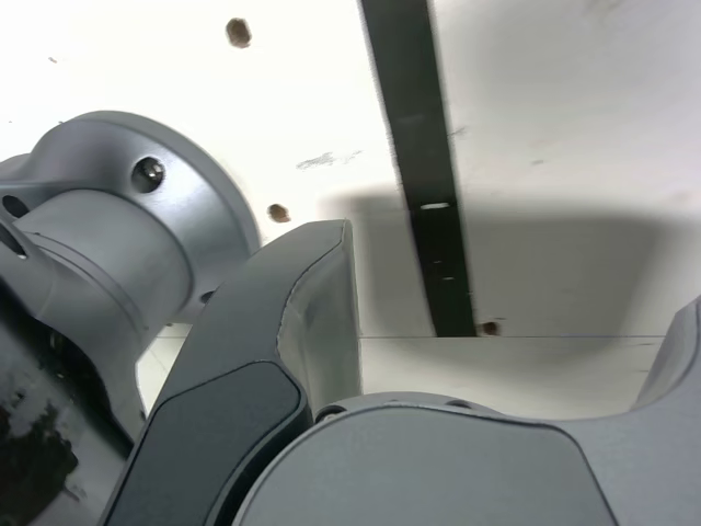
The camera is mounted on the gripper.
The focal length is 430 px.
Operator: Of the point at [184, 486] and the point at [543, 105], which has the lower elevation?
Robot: point at [543, 105]
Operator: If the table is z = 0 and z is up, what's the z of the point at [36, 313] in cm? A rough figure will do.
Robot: 8
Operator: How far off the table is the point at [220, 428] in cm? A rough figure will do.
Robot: 11
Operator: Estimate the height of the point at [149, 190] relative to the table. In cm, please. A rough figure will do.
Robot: 2
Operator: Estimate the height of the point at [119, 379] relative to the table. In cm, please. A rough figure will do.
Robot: 7
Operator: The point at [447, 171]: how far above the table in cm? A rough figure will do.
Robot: 0
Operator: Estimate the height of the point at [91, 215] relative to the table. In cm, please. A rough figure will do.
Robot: 4
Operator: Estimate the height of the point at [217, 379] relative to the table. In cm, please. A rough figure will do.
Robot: 10
